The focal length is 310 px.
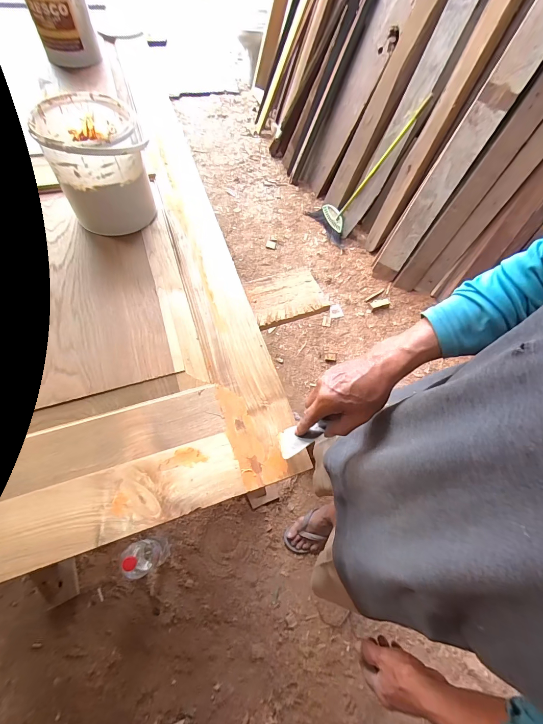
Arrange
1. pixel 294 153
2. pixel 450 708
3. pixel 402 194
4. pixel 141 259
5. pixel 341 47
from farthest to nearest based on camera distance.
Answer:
1. pixel 294 153
2. pixel 341 47
3. pixel 402 194
4. pixel 141 259
5. pixel 450 708

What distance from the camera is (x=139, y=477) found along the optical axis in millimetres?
458

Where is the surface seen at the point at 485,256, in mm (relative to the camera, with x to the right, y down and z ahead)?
(1048, -520, 1517)

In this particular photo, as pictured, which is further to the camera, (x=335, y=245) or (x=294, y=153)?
(x=294, y=153)

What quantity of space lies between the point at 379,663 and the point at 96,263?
853 mm

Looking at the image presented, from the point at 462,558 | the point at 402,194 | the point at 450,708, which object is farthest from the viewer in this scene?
the point at 402,194

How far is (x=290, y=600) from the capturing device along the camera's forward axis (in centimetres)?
100.6

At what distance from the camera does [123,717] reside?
0.857m

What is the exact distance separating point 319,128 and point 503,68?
1.044 meters

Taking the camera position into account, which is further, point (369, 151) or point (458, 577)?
point (369, 151)

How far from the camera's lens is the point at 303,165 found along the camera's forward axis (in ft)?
6.697

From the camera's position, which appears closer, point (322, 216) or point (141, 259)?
point (141, 259)

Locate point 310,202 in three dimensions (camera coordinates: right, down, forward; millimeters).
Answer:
(255, -1040, 2017)

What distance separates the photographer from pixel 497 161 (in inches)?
49.32

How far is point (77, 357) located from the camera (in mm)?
546

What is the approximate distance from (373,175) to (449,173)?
0.377 m

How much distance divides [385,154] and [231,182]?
3.349ft

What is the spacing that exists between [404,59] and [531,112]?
0.621 meters

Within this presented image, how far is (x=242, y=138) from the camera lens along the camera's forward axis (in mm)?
2408

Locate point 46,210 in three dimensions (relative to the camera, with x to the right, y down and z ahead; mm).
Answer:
(-522, -352, 716)

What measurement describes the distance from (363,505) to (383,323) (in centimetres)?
131.9

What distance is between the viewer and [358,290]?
1.681 meters

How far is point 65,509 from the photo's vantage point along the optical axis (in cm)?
43.2
